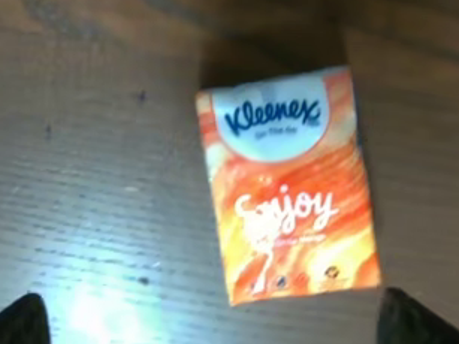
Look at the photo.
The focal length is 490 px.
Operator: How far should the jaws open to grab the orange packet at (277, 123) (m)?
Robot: Somewhere near 0.050m.
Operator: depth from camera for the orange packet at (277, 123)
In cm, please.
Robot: About 15.4cm from the camera.
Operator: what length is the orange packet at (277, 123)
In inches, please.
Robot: It's 2.8in long.
